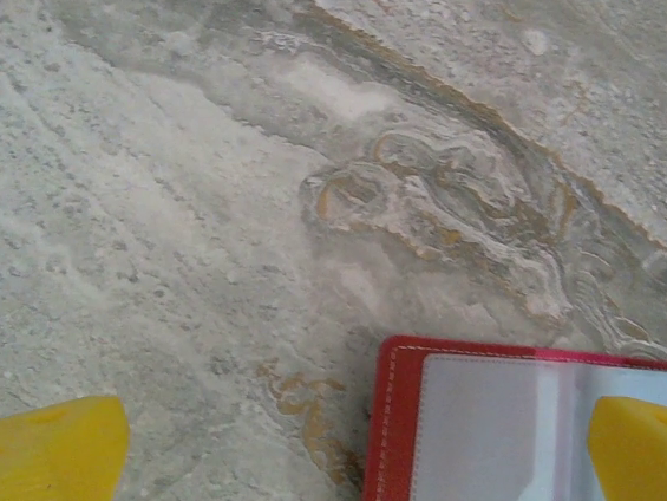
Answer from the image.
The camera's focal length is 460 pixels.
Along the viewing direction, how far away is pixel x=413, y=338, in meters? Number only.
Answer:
0.137
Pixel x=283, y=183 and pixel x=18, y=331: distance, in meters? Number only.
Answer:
0.084
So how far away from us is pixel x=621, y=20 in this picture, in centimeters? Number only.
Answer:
18.2
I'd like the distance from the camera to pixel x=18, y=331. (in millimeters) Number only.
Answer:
128
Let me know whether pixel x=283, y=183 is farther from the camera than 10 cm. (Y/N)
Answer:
Y
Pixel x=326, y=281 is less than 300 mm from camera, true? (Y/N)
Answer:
Y
